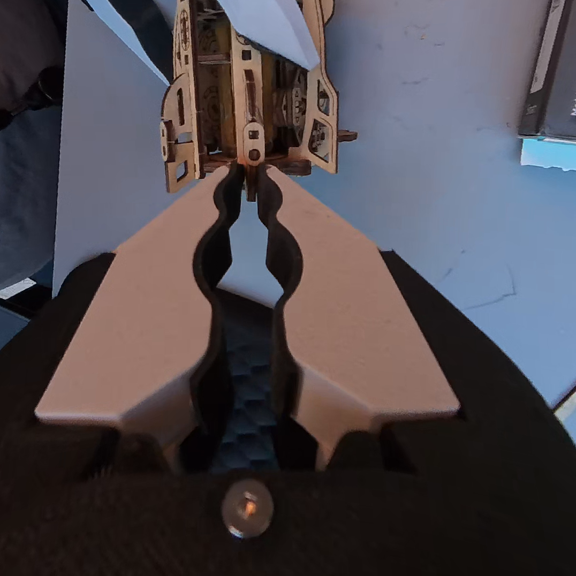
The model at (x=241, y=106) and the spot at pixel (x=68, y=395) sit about 107 millimeters from each other.
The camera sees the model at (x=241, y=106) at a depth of 138 millimeters.
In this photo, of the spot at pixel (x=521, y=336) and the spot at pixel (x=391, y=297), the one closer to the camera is the spot at pixel (x=391, y=297).
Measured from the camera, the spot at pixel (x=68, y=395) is 68 millimeters away.
